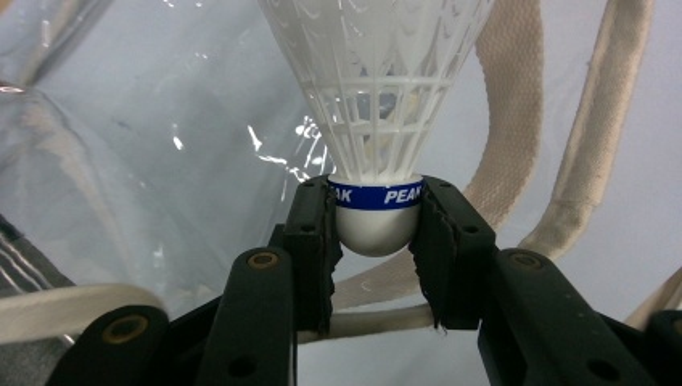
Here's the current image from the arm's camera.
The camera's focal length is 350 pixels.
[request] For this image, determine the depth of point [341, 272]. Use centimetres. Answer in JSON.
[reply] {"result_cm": 25.6}
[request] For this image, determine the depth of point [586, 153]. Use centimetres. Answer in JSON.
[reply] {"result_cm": 9.2}
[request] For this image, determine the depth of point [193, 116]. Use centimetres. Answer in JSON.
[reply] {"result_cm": 25.6}
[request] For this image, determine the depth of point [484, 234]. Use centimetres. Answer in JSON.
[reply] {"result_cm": 7.5}
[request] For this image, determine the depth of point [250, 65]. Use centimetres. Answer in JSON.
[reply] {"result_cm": 25.1}
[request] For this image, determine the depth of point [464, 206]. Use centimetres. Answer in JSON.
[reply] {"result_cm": 8.7}
